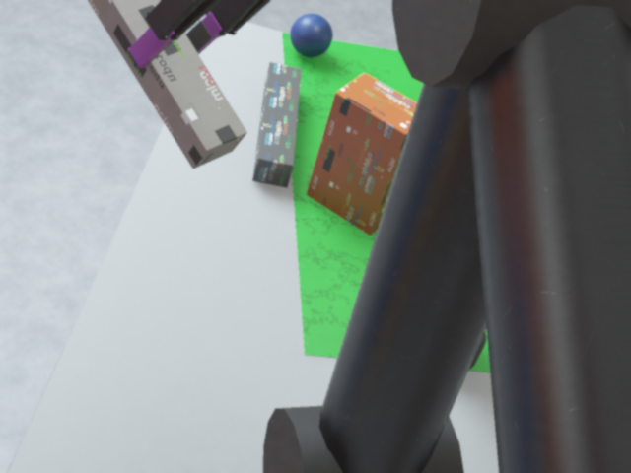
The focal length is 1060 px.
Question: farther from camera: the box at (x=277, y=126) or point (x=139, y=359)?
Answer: The box at (x=277, y=126).

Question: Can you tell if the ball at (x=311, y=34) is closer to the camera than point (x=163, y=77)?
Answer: No.

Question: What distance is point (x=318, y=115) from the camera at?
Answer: 135.9cm.

